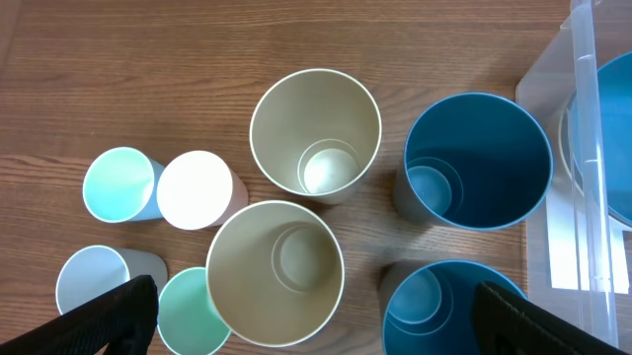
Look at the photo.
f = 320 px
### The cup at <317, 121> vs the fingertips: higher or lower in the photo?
The cup at <317, 121> is higher in the photo.

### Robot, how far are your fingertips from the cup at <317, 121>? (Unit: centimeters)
Looks like 23.4 cm.

